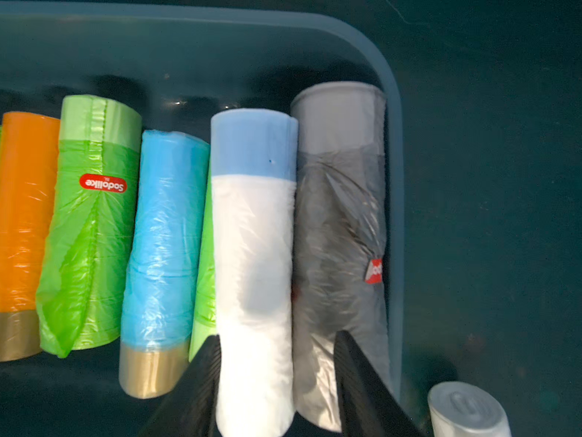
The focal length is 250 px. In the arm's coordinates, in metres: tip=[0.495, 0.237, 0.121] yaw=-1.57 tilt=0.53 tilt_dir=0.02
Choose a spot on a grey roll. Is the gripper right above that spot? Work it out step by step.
Grey roll: pixel (337, 110)
Spot straight below the gripper: (276, 335)
Error right in the image ≈ 0.027 m
Error up in the image ≈ 0.097 m
Image right, in the arm's axes = (cos(yaw), sin(yaw)) = (cos(-1.57), sin(-1.57)) = (0.001, -1.000)
Image up, in the arm's axes = (-sin(yaw), cos(yaw)) = (1.000, 0.001)
Move = error right * image right + error up * image up = 0.027 * (0.001, -1.000) + 0.097 * (1.000, 0.001) = (0.097, -0.027) m
New position = tip + move = (0.495, 0.237) + (0.097, -0.027) = (0.592, 0.210) m
Distance to move = sqrt(0.097^2 + (-0.027)^2) = 0.101 m
Lined up (within 0.02 m)? 0.101 >= 0.02, so no
